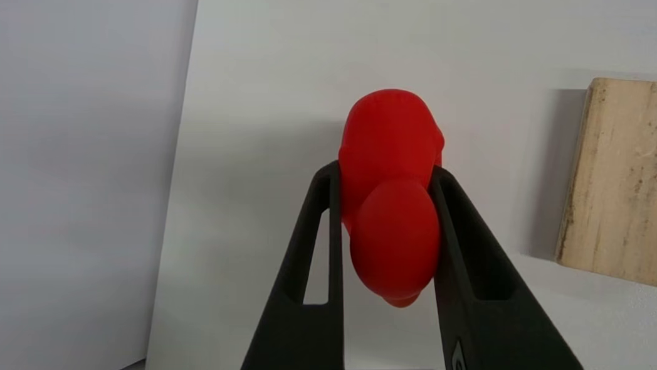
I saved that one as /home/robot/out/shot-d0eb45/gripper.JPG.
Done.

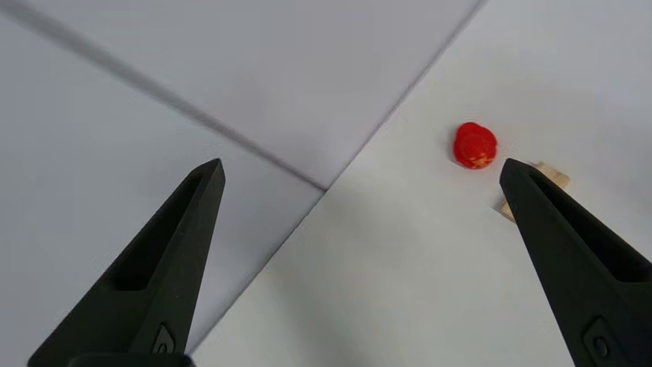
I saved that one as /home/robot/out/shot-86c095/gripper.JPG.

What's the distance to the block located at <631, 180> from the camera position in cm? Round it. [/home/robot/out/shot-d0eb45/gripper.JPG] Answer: 12
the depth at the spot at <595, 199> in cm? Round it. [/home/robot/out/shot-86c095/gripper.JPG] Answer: 33
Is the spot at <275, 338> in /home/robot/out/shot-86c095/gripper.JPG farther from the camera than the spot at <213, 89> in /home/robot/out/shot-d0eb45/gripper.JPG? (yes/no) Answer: Yes
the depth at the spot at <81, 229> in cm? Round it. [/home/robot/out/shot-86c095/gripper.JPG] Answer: 31
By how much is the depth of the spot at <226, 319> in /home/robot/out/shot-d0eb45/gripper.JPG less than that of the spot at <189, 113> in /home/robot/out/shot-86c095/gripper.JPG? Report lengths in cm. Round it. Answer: 10
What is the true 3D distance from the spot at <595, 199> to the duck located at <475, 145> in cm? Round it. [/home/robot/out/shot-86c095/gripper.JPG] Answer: 12
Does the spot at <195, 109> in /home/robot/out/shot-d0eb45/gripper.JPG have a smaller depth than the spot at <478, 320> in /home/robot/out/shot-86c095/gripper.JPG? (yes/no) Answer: Yes
